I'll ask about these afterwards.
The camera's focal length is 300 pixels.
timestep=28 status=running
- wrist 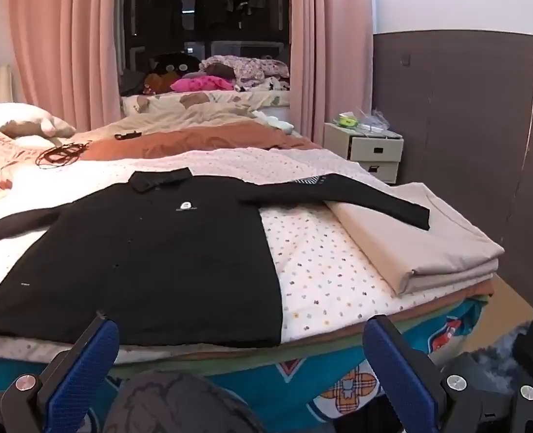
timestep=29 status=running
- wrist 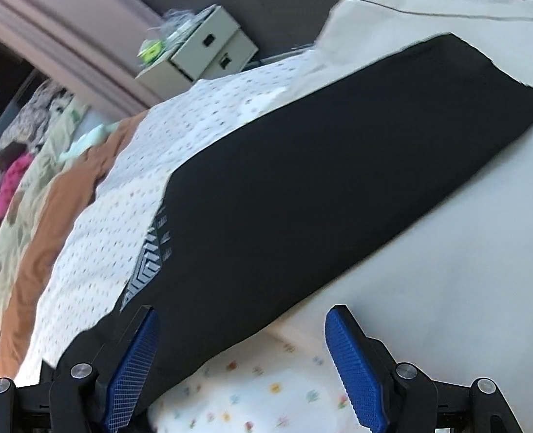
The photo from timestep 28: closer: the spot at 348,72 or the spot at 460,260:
spot at 460,260
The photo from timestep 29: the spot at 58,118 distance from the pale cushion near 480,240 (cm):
178
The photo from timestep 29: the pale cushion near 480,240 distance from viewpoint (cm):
10
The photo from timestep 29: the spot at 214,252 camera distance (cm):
18
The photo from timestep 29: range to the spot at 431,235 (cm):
12
